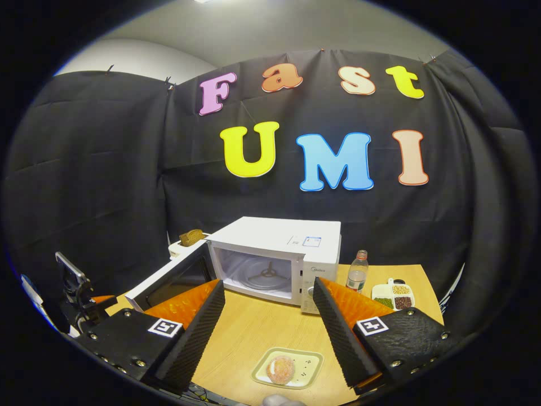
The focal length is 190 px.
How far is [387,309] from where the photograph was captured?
7.7 centimetres

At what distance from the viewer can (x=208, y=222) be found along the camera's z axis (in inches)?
39.64

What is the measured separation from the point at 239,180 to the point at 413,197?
858mm

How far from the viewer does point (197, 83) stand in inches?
35.72

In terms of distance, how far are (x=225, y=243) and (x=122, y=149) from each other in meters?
1.079

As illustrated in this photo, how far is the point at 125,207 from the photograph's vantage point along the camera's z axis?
2.890ft

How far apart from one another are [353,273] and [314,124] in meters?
0.714

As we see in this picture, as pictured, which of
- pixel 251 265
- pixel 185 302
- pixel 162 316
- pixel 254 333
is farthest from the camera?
pixel 251 265

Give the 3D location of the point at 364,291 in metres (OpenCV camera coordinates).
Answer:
(0.322, 0.340, 0.486)

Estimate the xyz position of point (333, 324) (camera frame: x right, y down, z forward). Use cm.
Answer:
(4.0, 8.6, 8.4)

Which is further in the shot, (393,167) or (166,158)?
(166,158)

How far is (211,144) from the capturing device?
0.933 metres

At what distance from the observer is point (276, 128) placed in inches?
32.02

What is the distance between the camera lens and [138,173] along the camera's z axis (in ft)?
3.074

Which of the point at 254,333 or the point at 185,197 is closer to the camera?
the point at 254,333

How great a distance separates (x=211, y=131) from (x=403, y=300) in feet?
4.075

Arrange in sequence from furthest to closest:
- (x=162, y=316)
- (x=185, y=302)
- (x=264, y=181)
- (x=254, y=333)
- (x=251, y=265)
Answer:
(x=264, y=181) → (x=251, y=265) → (x=254, y=333) → (x=185, y=302) → (x=162, y=316)

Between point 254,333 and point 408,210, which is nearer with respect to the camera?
point 254,333

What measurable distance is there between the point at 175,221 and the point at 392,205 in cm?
120.7

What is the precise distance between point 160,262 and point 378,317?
46.96 inches

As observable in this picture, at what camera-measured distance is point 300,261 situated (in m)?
0.424

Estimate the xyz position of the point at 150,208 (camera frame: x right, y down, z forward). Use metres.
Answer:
(-0.750, 0.037, 0.957)

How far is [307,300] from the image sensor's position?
0.412 metres
